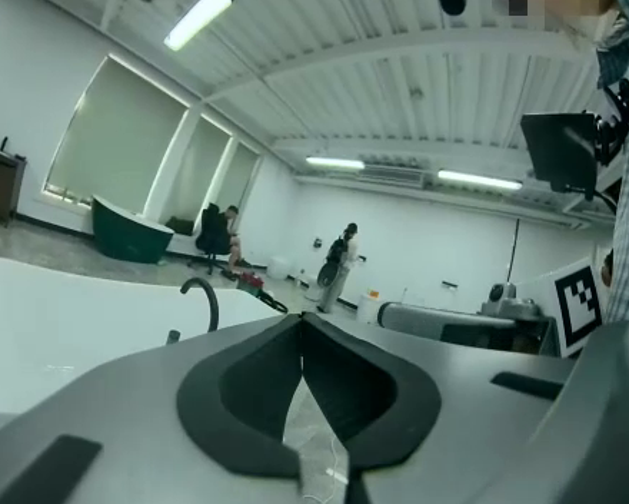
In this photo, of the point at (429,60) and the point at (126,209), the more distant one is the point at (126,209).
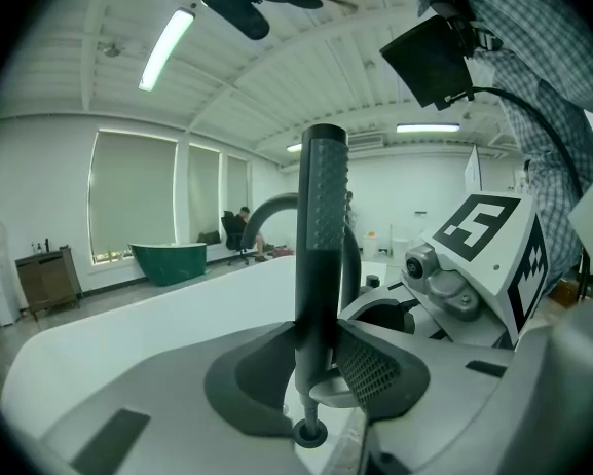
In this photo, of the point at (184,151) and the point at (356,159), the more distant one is the point at (356,159).
